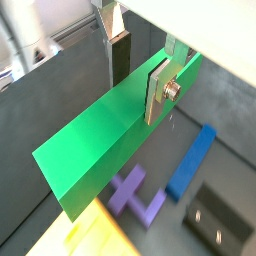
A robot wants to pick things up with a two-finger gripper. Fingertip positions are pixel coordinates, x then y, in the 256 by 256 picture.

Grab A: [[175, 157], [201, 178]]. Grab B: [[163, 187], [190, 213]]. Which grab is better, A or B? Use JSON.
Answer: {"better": "A", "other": "off_balance"}

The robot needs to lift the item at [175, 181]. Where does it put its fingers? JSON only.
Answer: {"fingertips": [[182, 154], [200, 171]]}

